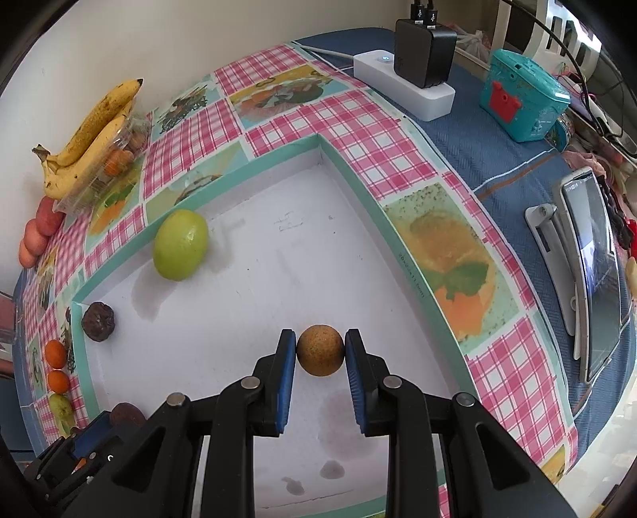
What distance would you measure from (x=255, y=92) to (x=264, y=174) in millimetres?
163

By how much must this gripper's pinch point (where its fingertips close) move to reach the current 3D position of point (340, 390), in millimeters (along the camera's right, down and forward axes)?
(13, 32, 4)

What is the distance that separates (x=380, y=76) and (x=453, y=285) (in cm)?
21.4

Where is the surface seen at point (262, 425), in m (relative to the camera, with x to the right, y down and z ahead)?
(-0.016, 0.046, 0.063)

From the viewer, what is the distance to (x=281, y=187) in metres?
0.18

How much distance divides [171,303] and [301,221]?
0.12m

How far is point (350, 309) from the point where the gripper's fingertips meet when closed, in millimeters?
29

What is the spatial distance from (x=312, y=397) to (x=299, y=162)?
0.16m

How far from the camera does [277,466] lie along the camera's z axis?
123mm

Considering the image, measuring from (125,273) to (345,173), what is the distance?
0.21 m

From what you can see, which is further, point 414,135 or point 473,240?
point 414,135

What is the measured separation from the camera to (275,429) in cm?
6.3

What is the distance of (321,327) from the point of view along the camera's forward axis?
0.12 m

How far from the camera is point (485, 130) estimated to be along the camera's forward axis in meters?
0.17

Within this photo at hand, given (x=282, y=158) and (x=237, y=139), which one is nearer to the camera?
(x=282, y=158)

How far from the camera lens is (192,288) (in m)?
0.17

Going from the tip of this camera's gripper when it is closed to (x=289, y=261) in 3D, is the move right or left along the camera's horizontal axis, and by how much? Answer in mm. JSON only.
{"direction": "left", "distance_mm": 20}

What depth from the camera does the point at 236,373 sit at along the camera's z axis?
14.4 centimetres

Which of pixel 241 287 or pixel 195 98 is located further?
pixel 195 98

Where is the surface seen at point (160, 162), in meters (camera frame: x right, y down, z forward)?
(-0.178, -0.126, 0.214)

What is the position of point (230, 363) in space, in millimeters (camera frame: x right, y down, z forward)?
(-57, 59, 147)

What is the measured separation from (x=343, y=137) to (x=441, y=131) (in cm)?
9.2

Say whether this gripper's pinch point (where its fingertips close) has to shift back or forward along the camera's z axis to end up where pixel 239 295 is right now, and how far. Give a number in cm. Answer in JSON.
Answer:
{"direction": "forward", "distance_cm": 2.9}

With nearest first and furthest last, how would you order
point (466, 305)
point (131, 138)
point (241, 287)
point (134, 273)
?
point (466, 305) < point (241, 287) < point (134, 273) < point (131, 138)

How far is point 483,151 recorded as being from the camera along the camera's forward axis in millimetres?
161

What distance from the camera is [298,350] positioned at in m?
0.12

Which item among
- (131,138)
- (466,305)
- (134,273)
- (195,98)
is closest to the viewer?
(466,305)
